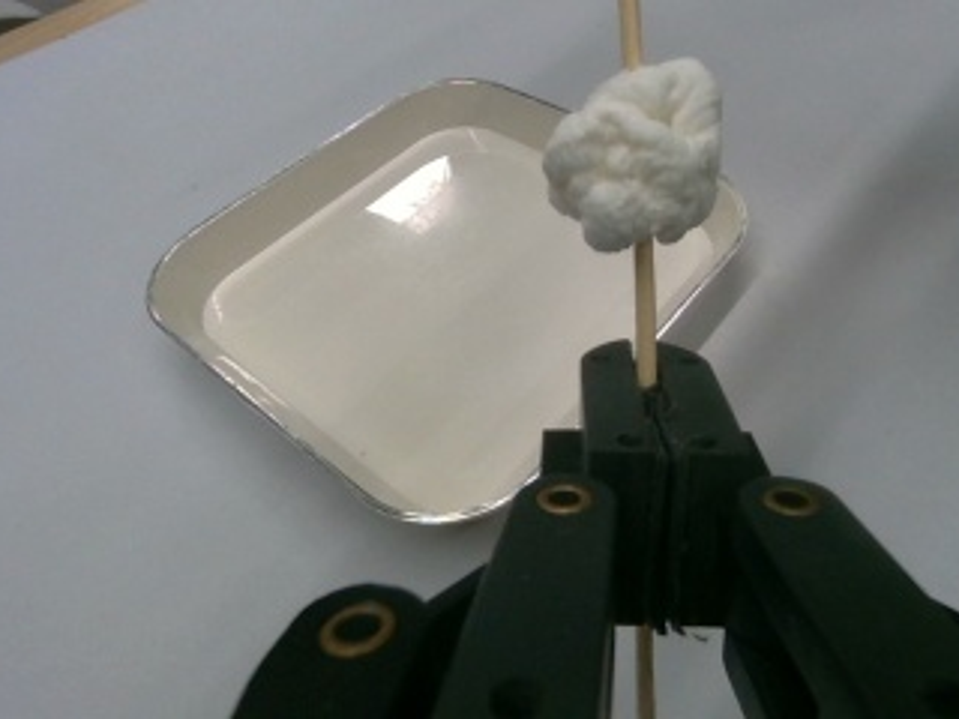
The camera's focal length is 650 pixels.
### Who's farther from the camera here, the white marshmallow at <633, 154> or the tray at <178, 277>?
The tray is the more distant one.

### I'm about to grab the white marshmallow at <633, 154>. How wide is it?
2.5 centimetres or so.

